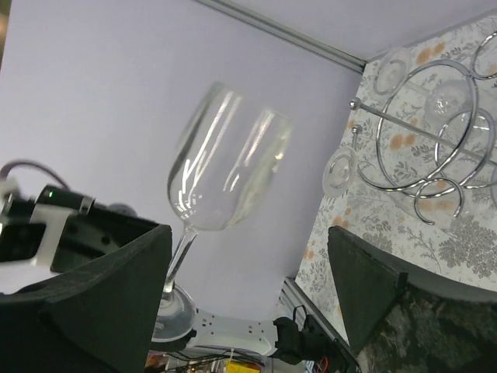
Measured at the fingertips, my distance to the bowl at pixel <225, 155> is six centimetres.
